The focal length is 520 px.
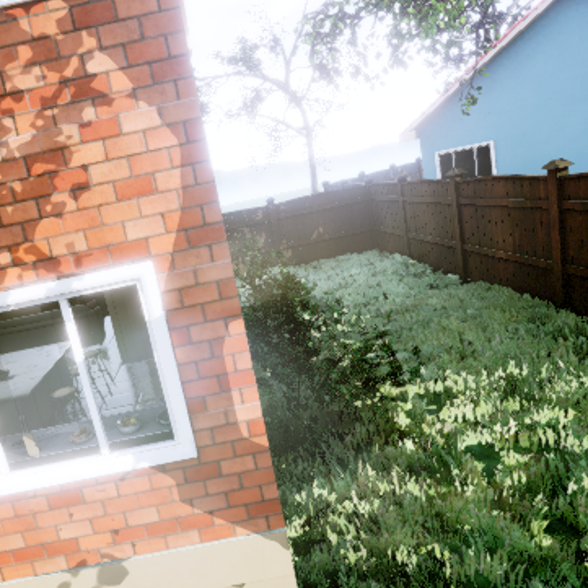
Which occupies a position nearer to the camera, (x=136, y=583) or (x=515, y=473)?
(x=136, y=583)

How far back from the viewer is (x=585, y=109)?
1761 centimetres

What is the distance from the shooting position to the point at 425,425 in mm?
6157

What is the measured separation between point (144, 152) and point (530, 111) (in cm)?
1808

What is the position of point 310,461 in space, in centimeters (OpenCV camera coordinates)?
(14, 182, 568)

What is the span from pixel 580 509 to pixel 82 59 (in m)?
4.96

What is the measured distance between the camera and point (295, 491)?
5.25 metres

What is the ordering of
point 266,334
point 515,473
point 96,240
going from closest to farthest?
point 96,240
point 515,473
point 266,334

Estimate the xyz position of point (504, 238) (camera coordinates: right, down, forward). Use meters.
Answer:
(3.92, -1.05, 10.84)

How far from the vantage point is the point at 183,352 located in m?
3.40

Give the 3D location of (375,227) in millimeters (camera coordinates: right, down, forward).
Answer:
(2607, -2257, 18471)

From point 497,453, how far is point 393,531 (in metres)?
1.76

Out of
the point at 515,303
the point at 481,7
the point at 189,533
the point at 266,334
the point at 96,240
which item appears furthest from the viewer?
the point at 481,7

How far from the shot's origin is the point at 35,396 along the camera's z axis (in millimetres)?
5694

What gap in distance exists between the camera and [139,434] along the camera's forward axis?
3640 millimetres

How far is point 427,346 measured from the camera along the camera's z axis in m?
8.64

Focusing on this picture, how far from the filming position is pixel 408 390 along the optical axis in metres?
7.21

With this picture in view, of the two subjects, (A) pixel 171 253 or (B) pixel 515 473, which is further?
(B) pixel 515 473

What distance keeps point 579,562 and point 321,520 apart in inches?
75.9

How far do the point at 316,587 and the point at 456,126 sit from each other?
1839 cm

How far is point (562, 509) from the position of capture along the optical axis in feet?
15.3

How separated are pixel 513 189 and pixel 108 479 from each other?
905 centimetres

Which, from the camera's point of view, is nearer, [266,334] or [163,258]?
[163,258]
